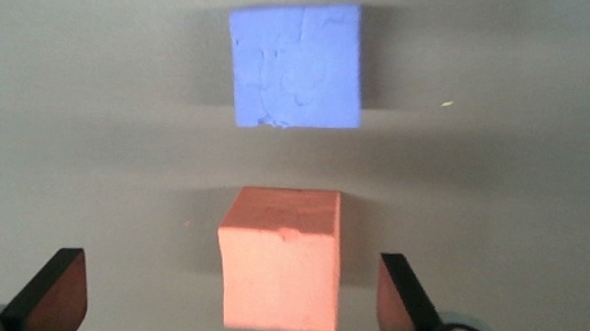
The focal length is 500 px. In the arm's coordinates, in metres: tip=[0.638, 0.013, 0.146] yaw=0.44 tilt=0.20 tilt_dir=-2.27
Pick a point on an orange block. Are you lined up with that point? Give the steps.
Orange block: at (278, 234)
Going straight down, the gripper lands at: (289, 152)
Gap right in the image ≈ 0.000 m
Gap up in the image ≈ -0.028 m
Image right, in the arm's axes = (cos(yaw), sin(yaw)) = (cos(0.44), sin(0.44)) = (0.905, 0.426)
Image up, in the arm's axes = (-sin(yaw), cos(yaw)) = (-0.426, 0.905)
Move = gap right · image right + gap up · image up = 0.000 · (0.905, 0.426) + (-0.028) · (-0.426, 0.905) = (0.012, -0.025) m
Target = tip + move = (0.638, 0.013) + (0.012, -0.025) = (0.650, -0.012) m
Distance to move = √(0.012² + (-0.025)²) = 0.028 m
Lined up (within 0.02 m)? 0.028 ≥ 0.02, so no
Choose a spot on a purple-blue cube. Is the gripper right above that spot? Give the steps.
Purple-blue cube: at (295, 53)
Going straight down, the gripper lands at: (289, 152)
Gap right in the image ≈ 0.011 m
Gap up in the image ≈ 0.068 m
Image right, in the arm's axes = (cos(yaw), sin(yaw)) = (cos(0.44), sin(0.44)) = (0.905, 0.426)
Image up, in the arm's axes = (-sin(yaw), cos(yaw)) = (-0.426, 0.905)
Move = gap right · image right + gap up · image up = 0.011 · (0.905, 0.426) + 0.068 · (-0.426, 0.905) = (-0.019, 0.066) m
Target = tip + move = (0.638, 0.013) + (-0.019, 0.066) = (0.619, 0.079) m
Distance to move = √((-0.019)² + 0.066²) = 0.069 m
Lined up (within 0.02 m)? 0.069 ≥ 0.02, so no
